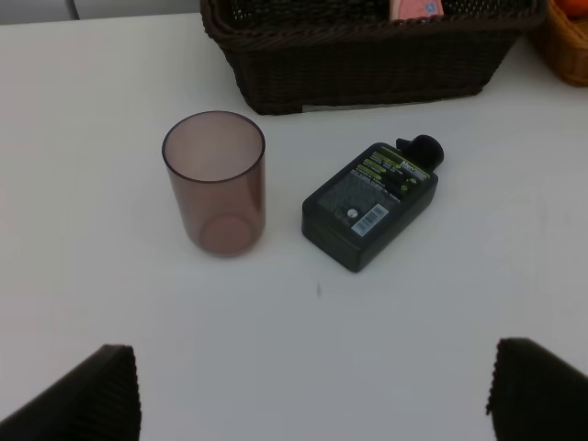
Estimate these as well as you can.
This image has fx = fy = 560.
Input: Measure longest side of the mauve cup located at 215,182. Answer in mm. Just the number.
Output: 108
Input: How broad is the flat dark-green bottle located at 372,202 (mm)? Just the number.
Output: 70
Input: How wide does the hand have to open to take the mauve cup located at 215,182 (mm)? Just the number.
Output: 65
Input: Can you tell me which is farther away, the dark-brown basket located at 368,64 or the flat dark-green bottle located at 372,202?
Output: dark-brown basket
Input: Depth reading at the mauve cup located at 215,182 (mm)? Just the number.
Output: 359
